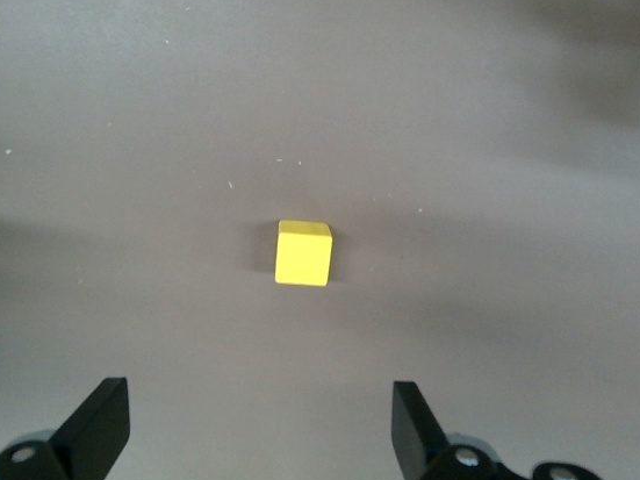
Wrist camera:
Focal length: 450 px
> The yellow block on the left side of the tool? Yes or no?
no
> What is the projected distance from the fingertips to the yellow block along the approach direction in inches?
10.0 inches
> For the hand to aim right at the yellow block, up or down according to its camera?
up
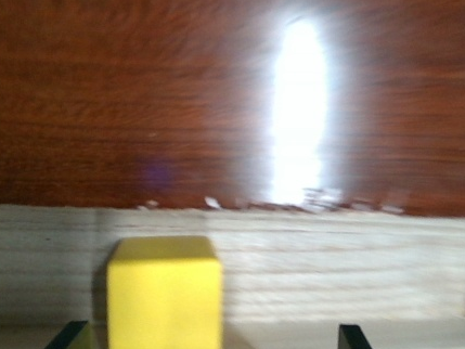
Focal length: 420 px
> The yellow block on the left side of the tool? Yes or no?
yes
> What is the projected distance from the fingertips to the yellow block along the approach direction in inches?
0.7 inches
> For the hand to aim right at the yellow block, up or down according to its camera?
up
